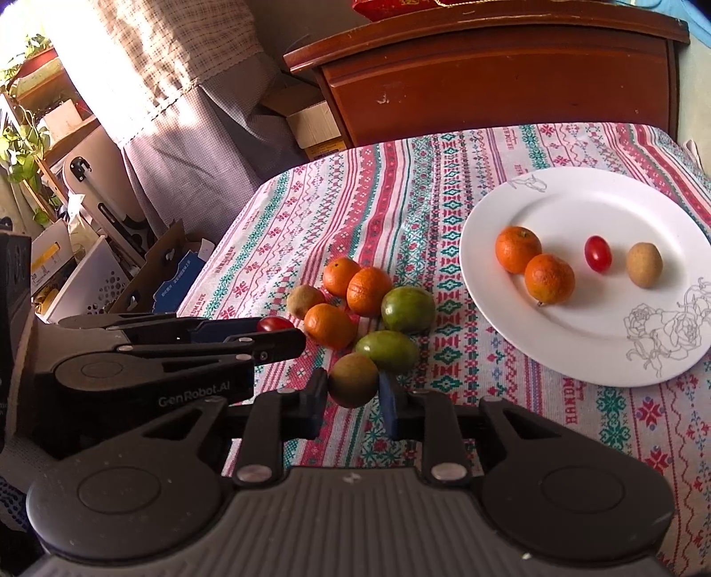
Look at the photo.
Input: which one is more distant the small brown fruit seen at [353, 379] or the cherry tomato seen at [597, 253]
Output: the cherry tomato
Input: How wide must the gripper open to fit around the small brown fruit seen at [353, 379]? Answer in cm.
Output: about 2.4 cm
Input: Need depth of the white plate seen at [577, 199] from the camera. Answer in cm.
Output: about 21.5 cm
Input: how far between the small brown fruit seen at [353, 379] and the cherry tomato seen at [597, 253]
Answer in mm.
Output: about 169 mm
